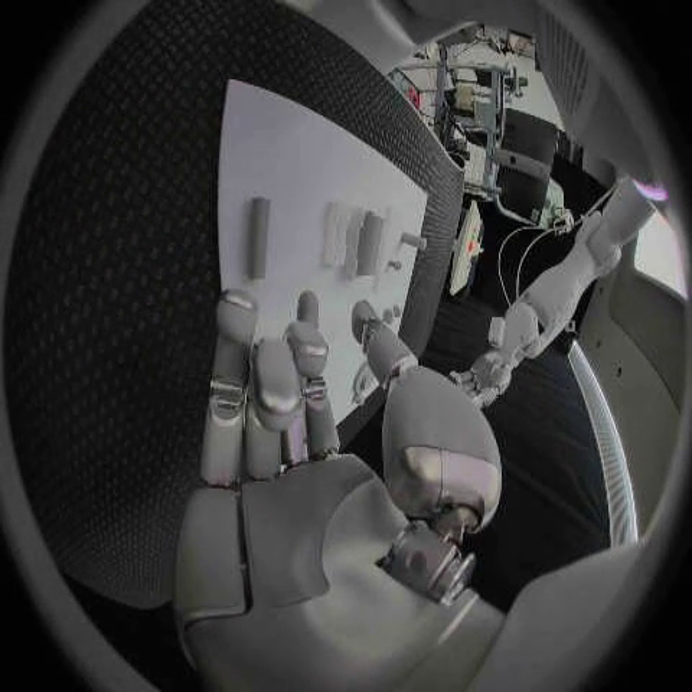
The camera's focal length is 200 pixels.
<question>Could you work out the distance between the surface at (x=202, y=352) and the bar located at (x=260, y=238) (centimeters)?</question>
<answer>The surface at (x=202, y=352) and the bar located at (x=260, y=238) sit about 9.0 centimeters from each other.</answer>
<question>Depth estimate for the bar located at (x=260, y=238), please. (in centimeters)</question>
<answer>The estimated depth of the bar located at (x=260, y=238) from the camera is 12.5 centimeters.</answer>
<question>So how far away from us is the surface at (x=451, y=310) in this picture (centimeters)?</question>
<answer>The distance from the camera to the surface at (x=451, y=310) comes out to 206.8 centimeters.</answer>
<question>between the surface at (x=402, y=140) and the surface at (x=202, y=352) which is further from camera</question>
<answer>Of the surface at (x=402, y=140) and the surface at (x=202, y=352), the one with the larger depth is the surface at (x=402, y=140).</answer>
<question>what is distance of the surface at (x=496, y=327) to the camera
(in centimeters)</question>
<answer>From the viewpoint of this photo, the surface at (x=496, y=327) is 33.5 centimeters away.</answer>
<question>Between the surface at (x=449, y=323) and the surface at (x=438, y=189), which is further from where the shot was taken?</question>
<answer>From the camera's viewpoint, the farther of the surface at (x=438, y=189) and the surface at (x=449, y=323) is the surface at (x=449, y=323).</answer>
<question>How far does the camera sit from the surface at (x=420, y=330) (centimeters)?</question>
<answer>The distance from the camera to the surface at (x=420, y=330) comes out to 63.0 centimeters.</answer>
